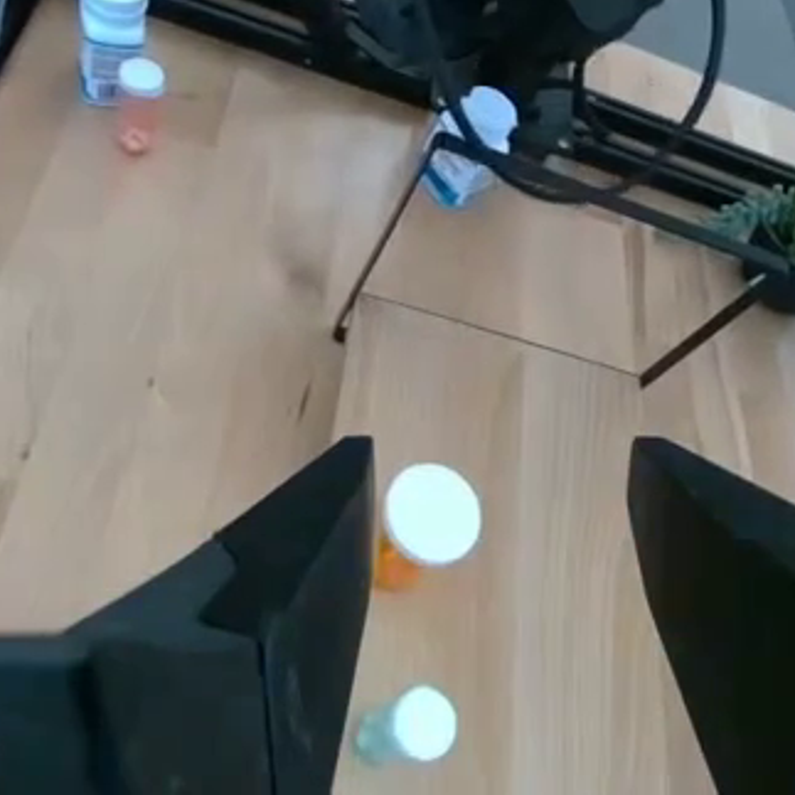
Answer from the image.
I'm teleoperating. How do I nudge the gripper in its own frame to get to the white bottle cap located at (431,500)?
left by 0.2 inches / down by 5.3 inches / forward by 8.5 inches
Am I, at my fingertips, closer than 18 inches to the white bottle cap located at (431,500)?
yes
